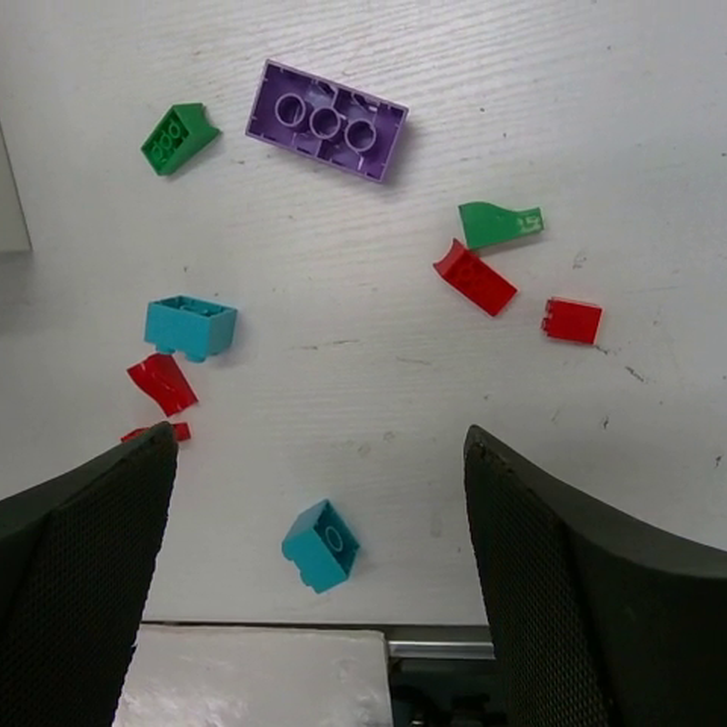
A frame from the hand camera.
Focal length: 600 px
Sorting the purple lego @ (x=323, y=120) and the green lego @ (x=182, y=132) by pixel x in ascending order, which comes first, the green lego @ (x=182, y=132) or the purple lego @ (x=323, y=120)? The green lego.
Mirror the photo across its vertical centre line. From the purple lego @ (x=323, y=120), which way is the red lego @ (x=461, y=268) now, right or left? Left.
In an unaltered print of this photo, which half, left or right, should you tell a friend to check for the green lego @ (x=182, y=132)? Left.
